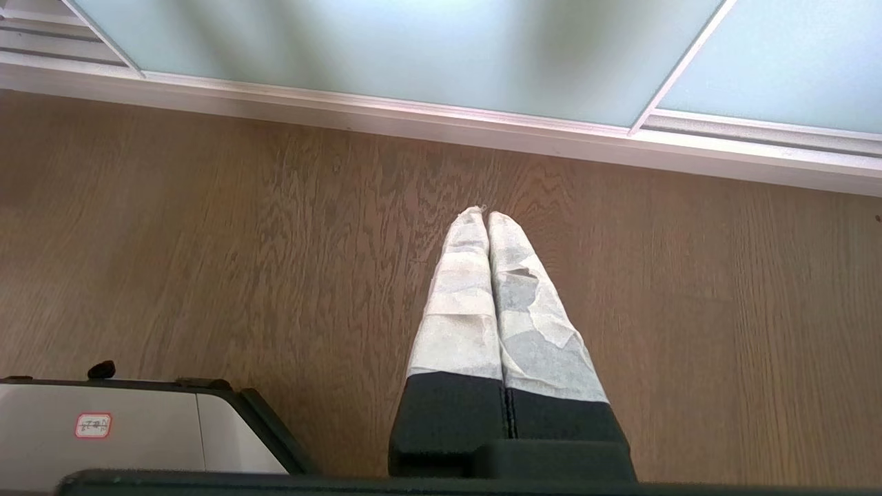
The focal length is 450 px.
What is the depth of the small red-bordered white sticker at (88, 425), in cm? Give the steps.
True size: about 3.3 cm
Edge pixels: (76, 425), (110, 425)
Size in the image = 110 - 76 = 34 px
Depth = focal length * true size / size in the image = 450 * 3.3 / 34 = 43.7 cm
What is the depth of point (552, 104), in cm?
67.0
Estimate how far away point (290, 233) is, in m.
0.75
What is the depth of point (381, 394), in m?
0.68
